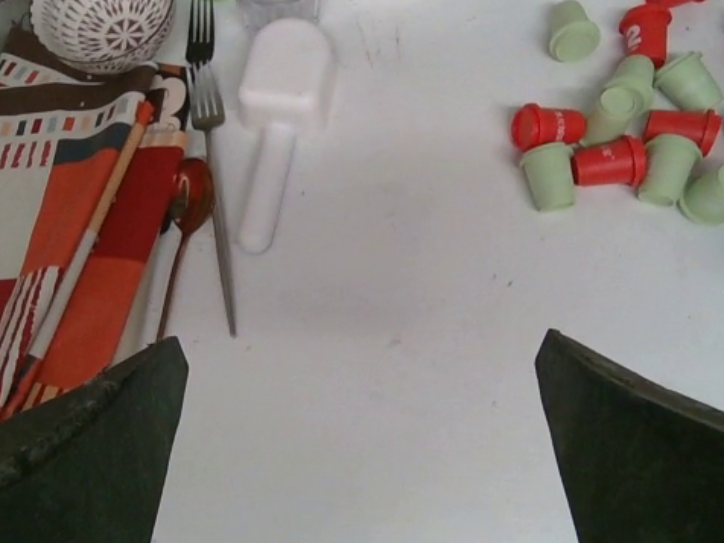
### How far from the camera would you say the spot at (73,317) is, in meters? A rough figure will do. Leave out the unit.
0.39

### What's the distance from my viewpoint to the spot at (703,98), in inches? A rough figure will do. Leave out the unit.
17

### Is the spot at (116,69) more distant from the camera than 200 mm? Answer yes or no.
Yes.

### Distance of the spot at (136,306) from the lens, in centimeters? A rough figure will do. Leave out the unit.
40

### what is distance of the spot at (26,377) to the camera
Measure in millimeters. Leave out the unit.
363

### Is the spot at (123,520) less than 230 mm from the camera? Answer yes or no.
Yes.

